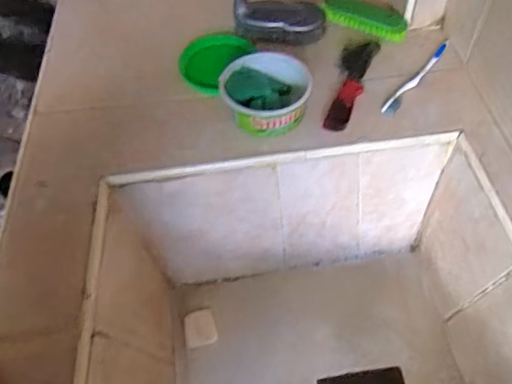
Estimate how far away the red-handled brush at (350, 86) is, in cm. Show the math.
Opposite edges: (364, 40), (328, 130)
True size across the line of sight ≈ 13.3 cm
Size in the image = √((364 − 328)² + (130 − 40)²) = 97 px
Focal length ≈ 450 px
Distance = focal length × true size / size in the image = 450 × 13.3 / 97 = 61.7 cm
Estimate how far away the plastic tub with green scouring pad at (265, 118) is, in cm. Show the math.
Opposite edges: (218, 89), (312, 89)
True size across the line of sight ≈ 12.0 cm
Size in the image = 312 − 218 = 94 px
Distance = focal length × true size / size in the image = 450 × 12.0 / 94 = 57.4 cm
